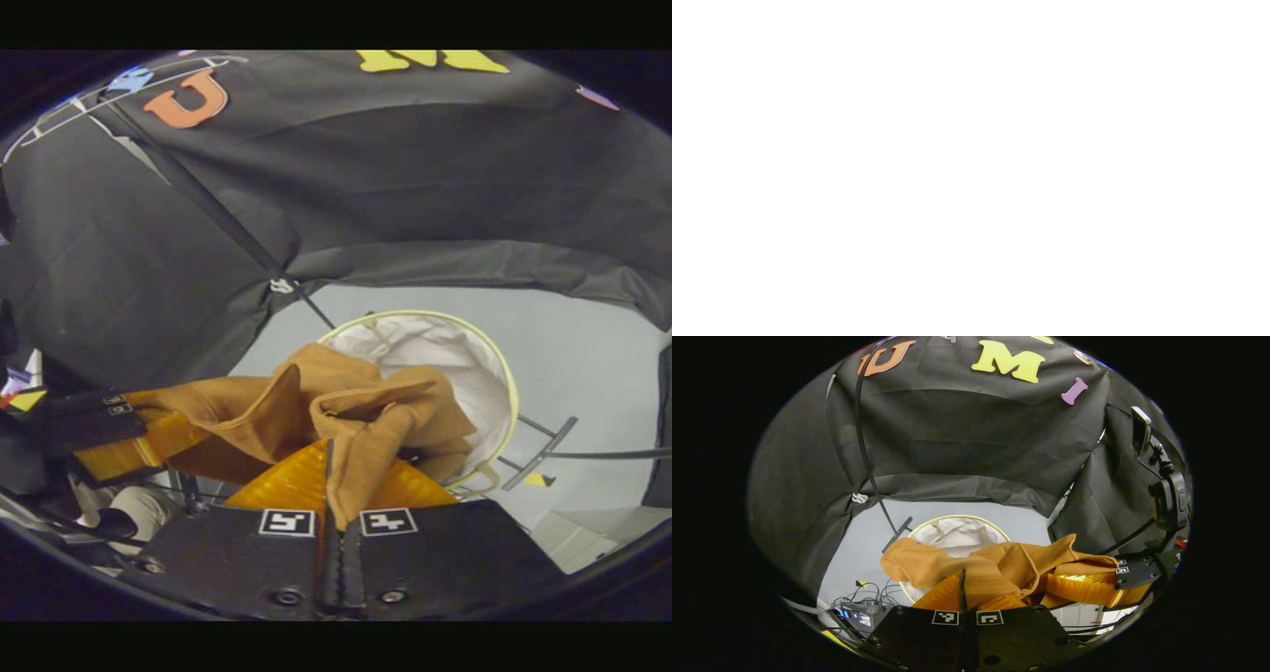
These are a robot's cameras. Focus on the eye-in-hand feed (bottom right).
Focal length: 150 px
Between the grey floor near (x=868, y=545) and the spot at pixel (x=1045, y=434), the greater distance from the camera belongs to the grey floor near (x=868, y=545).
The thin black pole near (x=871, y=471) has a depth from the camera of 491 mm.
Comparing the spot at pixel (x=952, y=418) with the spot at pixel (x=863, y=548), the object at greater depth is the spot at pixel (x=863, y=548).
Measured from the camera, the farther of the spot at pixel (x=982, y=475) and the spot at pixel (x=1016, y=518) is the spot at pixel (x=1016, y=518).
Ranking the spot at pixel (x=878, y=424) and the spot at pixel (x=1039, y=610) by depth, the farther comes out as the spot at pixel (x=878, y=424).
